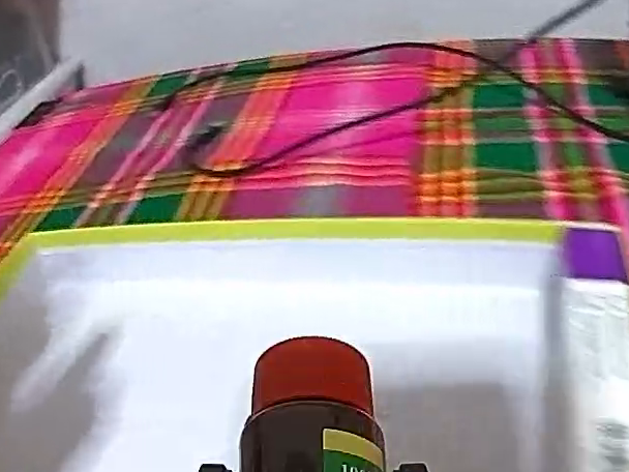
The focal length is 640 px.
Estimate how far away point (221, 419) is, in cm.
23.4
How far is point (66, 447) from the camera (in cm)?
23.9
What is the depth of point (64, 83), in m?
0.672
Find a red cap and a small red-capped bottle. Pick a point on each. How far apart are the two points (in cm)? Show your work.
Red cap: pixel (298, 369), depth ≈ 13.5 cm
Small red-capped bottle: pixel (315, 466), depth ≈ 11.6 cm
Gap in the image plane ≈ 1.7 cm
Depth gap = 13.5 - 11.6 = 1.9 cm
Total distance = √(gap in the image plane² + depth gap²) = √(1.7² + 1.9²) = 2.5 cm
